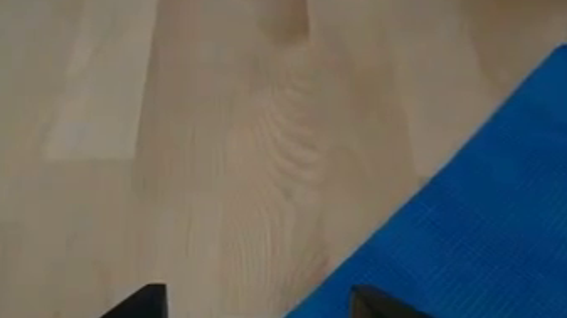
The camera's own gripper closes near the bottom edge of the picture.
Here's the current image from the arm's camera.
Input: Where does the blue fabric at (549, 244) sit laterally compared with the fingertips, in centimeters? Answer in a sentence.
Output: The side offset from the fingertips to the blue fabric at (549, 244) works out to 12.9 centimeters to the right.
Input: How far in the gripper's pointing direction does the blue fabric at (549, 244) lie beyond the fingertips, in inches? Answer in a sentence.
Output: Measured along the approach axis, the fingertips are short of the blue fabric at (549, 244) by 4.2 inches.
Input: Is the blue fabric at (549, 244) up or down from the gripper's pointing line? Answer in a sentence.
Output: For pointing at the blue fabric at (549, 244), the required vertical shift in the tool frame is down.
